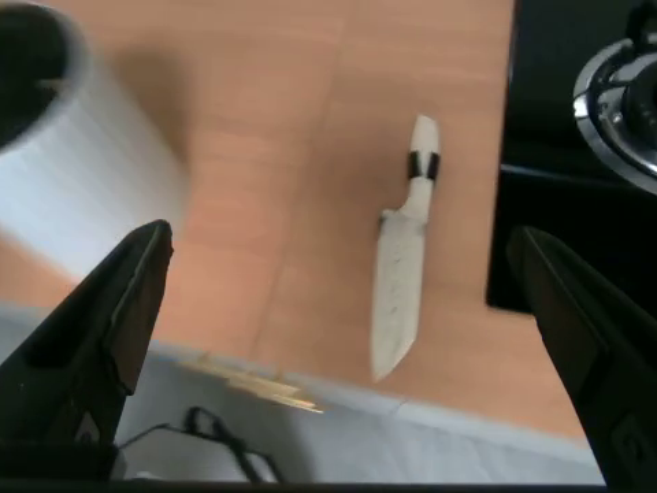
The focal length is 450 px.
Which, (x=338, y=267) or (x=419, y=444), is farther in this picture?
(x=419, y=444)

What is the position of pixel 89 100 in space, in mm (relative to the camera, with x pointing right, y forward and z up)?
(-166, 302, 102)

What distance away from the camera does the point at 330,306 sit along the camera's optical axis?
0.423 m

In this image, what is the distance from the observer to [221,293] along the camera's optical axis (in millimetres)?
435

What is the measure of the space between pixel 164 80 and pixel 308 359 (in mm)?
399

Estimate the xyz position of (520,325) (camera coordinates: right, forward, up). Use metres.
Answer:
(0.171, 0.404, -0.070)

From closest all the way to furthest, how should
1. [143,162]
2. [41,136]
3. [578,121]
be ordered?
[41,136] → [143,162] → [578,121]

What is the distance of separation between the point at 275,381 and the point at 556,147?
1.222 ft

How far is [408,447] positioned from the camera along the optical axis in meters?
1.068

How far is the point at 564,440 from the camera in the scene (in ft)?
1.220

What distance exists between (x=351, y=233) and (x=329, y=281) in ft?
0.181

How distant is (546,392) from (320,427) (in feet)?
2.669

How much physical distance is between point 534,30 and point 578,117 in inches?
5.44

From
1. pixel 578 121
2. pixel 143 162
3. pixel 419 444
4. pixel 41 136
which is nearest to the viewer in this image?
pixel 41 136

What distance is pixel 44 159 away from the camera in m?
0.284

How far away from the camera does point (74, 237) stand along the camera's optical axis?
35.4 cm

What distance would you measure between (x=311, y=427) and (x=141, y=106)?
0.858 m

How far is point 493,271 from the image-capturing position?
42.4 cm

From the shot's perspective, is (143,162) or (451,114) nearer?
(143,162)

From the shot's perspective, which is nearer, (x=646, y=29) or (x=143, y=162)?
(x=143, y=162)

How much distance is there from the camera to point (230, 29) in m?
0.590

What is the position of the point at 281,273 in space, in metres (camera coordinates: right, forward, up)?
(-0.047, 0.440, -0.027)

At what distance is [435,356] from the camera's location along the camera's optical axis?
39.8cm
